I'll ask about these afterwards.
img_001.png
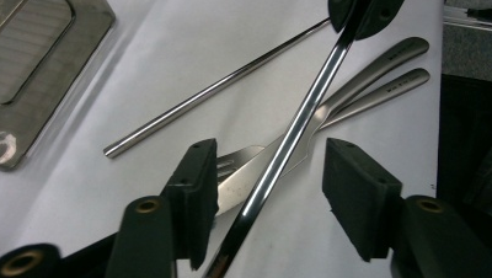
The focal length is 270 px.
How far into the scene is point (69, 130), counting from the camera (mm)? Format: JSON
{"result_mm": 194}

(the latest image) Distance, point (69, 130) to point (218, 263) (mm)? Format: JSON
{"result_mm": 163}

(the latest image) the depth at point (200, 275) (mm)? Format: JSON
{"result_mm": 149}

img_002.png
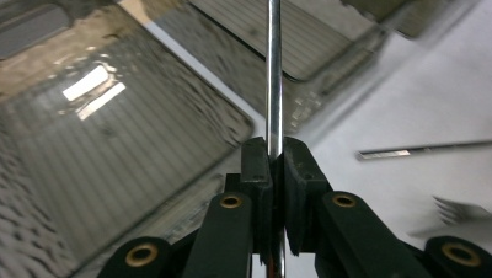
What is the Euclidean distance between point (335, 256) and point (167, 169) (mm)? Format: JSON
{"result_mm": 195}

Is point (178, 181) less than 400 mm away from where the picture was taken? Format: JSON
{"result": true}

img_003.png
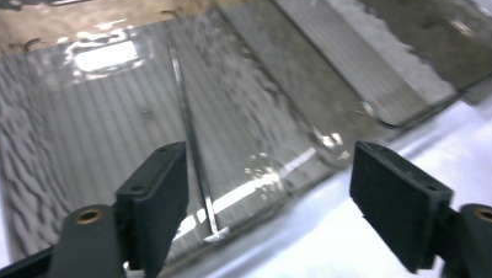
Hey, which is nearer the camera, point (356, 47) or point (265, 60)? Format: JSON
{"result": "point (265, 60)"}

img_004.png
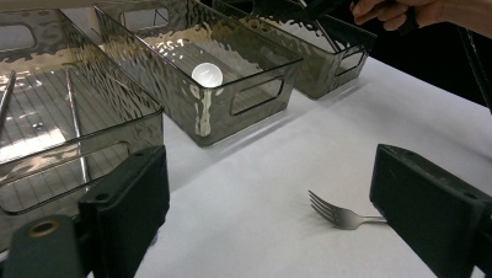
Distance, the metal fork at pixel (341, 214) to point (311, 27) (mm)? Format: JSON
{"result_mm": 401}

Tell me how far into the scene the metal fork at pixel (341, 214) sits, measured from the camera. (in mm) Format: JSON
{"result_mm": 255}

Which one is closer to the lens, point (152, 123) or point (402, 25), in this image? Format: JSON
{"result": "point (152, 123)"}

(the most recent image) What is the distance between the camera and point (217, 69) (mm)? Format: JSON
{"result_mm": 380}

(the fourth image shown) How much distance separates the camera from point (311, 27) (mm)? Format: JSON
{"result_mm": 525}

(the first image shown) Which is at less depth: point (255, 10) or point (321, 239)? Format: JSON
{"result": "point (321, 239)"}

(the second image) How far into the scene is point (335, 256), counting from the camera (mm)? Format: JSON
{"result_mm": 64}

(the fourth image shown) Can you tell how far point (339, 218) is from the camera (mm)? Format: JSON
{"result_mm": 251}

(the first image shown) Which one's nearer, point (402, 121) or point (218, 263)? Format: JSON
{"result": "point (218, 263)"}

